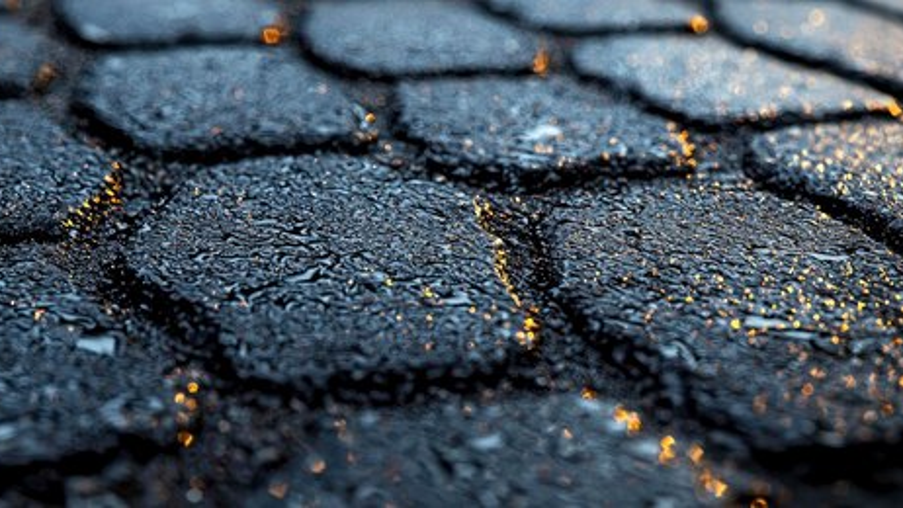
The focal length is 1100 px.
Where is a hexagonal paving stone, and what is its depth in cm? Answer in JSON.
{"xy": [325, 274], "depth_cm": 29.5}
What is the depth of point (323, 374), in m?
0.261
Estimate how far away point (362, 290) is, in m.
0.289
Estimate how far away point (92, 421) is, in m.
0.246
